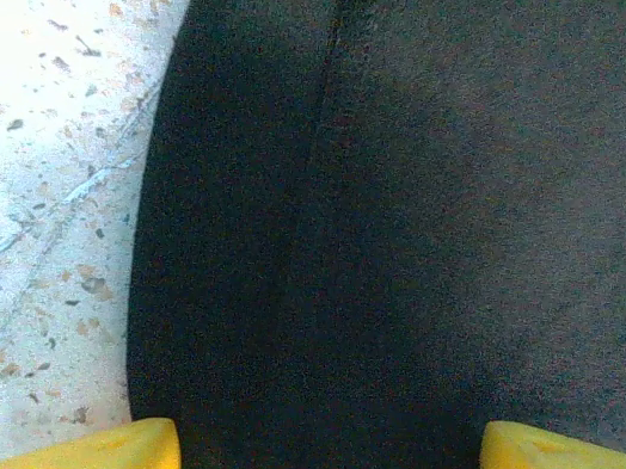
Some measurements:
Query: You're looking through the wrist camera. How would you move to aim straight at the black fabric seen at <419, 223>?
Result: Roughly 2.0cm to the right and 3.5cm up.
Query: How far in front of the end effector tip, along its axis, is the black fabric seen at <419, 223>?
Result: Approx. 3.2cm.
